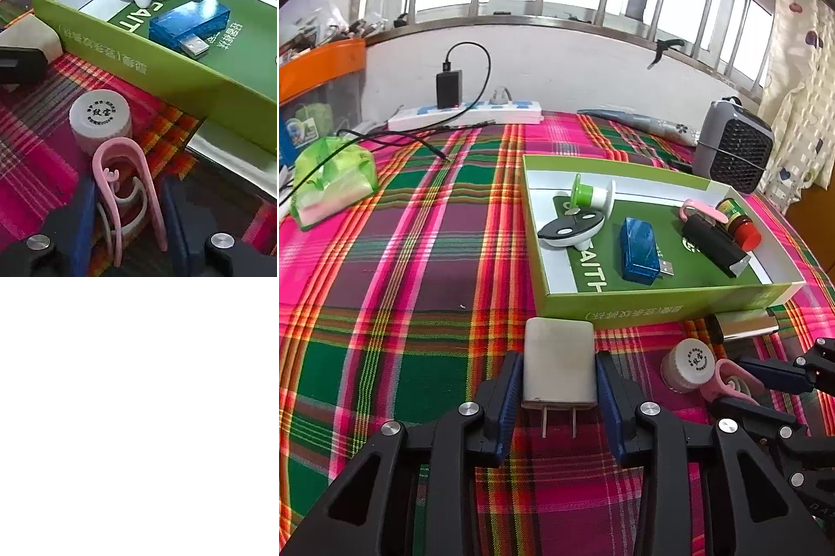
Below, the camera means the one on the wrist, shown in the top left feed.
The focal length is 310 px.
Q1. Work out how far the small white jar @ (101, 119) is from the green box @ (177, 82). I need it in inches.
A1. approx 1.5 inches

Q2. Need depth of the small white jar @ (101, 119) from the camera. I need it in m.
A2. Roughly 0.128 metres from the viewpoint.

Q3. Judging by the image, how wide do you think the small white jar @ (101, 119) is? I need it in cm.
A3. Just about 2.7 centimetres.

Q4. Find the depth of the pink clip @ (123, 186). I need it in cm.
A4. Roughly 12.2 centimetres.

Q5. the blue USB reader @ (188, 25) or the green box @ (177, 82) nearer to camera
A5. The green box sits closer.

